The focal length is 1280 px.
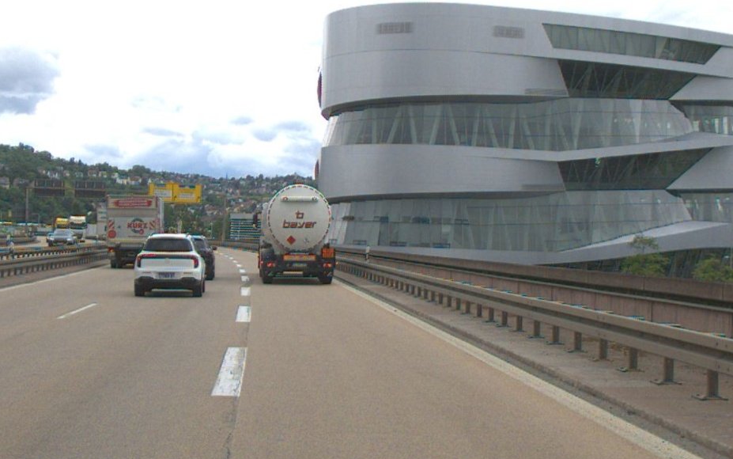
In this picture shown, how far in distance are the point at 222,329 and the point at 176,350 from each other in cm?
414

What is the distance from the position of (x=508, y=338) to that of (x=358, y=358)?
145 inches

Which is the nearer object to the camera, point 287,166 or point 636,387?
point 636,387

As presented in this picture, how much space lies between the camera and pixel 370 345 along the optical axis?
19017 millimetres

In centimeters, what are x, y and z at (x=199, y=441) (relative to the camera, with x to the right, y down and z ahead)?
(-129, 156, 981)

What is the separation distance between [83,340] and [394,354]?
4.79m

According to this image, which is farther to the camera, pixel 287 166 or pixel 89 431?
pixel 287 166

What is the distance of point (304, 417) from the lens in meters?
11.3

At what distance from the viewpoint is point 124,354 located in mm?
16858

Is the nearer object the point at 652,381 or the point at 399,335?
the point at 652,381

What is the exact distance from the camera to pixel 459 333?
21717mm

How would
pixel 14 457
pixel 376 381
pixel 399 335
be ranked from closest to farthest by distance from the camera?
pixel 14 457 → pixel 376 381 → pixel 399 335

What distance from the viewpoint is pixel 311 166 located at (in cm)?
4430

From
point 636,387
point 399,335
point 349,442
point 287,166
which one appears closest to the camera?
point 349,442

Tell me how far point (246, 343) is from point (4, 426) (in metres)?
8.97

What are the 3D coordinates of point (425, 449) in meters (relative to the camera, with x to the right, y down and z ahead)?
(0.44, 1.58, 9.70)

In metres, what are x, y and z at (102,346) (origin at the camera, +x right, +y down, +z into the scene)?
(-3.81, 1.60, 18.16)

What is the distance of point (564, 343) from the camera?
18.9 meters

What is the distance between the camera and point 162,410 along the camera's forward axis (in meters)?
11.6

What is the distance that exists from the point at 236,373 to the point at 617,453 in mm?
6105

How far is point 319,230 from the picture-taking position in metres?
44.3

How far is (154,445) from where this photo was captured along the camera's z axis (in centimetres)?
950

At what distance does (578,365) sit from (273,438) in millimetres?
6474
